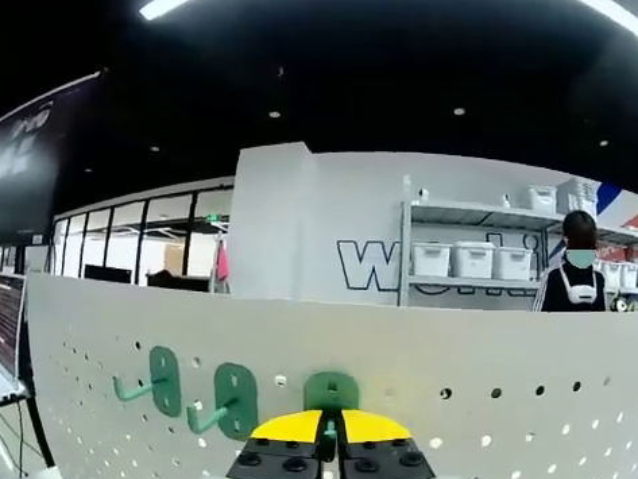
Estimate the distance between the camera and the spot at 528,452.

approximately 8.4 cm

Looking at this photo, what's the depth of the spot at 440,293?

approximately 230.0 cm

Using depth, how far is the spot at 383,466 from the green hook @ 332,393?

approximately 5.5 cm

